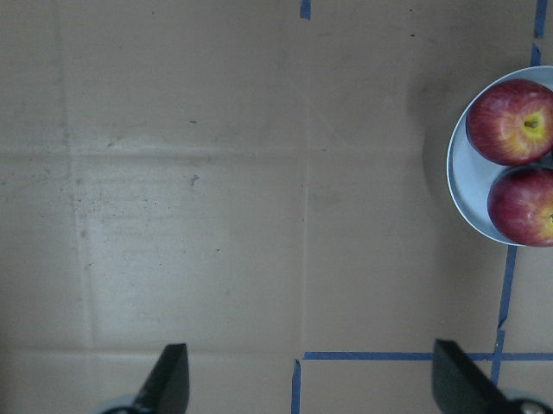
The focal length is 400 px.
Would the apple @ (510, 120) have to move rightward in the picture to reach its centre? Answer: no
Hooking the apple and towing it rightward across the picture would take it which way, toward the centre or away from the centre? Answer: away from the centre
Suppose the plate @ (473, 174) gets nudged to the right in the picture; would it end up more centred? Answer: no
